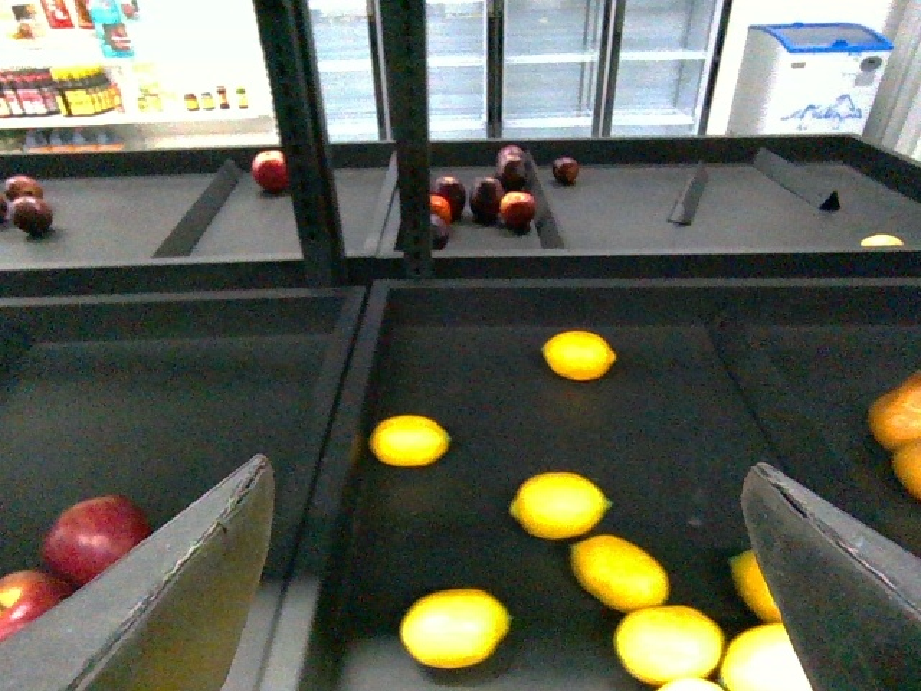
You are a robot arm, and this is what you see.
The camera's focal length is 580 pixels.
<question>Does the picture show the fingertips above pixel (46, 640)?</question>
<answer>Yes.</answer>
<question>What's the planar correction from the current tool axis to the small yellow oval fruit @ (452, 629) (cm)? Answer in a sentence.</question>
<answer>The in-plane displacement from the gripper axis to the small yellow oval fruit @ (452, 629) amounts to 1.5 cm left and 33.7 cm down.</answer>
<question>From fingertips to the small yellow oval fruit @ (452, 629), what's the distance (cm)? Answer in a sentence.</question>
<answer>The small yellow oval fruit @ (452, 629) is located 39.2 cm from the end effector's fingertips.</answer>
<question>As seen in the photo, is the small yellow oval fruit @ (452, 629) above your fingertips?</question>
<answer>No.</answer>
